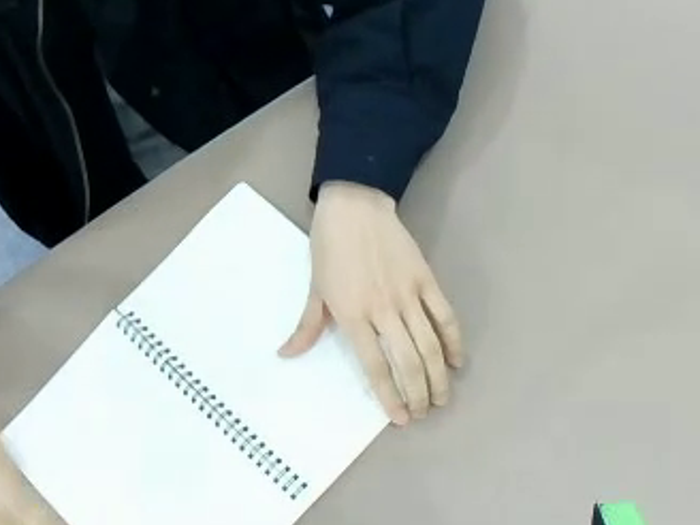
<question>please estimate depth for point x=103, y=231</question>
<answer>about 598 mm</answer>
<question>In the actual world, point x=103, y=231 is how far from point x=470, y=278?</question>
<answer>about 290 mm</answer>
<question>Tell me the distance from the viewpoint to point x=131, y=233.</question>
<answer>about 595 mm</answer>
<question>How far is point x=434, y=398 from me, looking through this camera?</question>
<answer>about 524 mm</answer>
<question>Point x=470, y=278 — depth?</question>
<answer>about 565 mm</answer>
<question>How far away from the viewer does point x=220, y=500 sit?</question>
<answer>about 530 mm</answer>
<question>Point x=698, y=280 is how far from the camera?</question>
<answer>about 552 mm</answer>
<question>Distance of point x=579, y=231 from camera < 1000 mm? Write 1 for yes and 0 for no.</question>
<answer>1</answer>
